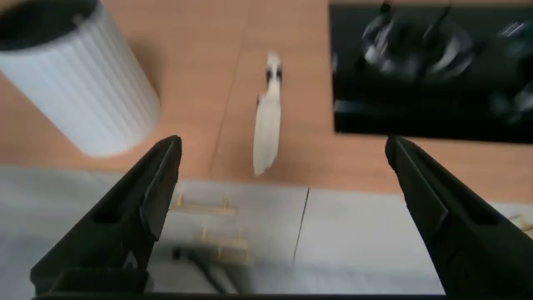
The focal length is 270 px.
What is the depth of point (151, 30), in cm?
59.9
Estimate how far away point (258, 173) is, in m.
0.403
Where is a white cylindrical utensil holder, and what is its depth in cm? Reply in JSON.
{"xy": [69, 63], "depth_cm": 31.2}
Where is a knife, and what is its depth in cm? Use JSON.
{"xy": [269, 105], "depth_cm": 45.2}
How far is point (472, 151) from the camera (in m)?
0.406
